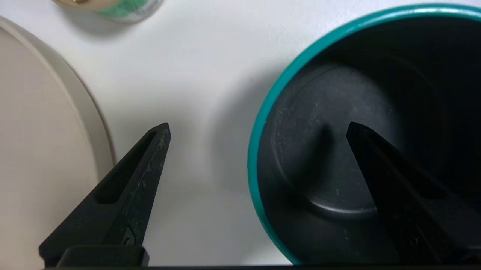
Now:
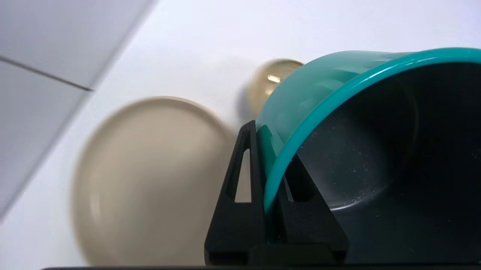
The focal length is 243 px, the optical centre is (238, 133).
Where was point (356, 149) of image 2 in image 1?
moved
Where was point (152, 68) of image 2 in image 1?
out of view
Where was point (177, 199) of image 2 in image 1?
[26, 161]
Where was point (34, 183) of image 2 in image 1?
out of view
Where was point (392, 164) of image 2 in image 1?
moved
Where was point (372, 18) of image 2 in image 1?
out of view
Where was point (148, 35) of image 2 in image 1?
out of view
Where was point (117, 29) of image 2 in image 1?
out of view
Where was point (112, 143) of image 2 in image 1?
out of view
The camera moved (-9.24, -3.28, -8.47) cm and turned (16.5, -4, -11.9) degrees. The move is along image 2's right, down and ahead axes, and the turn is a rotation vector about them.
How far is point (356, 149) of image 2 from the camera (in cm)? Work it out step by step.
In image 1: it moved, so can't triangulate
Depth ≈ 11.6 cm
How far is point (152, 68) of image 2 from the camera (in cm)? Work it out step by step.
In image 1: out of view, so can't triangulate
Depth ≈ 31.5 cm
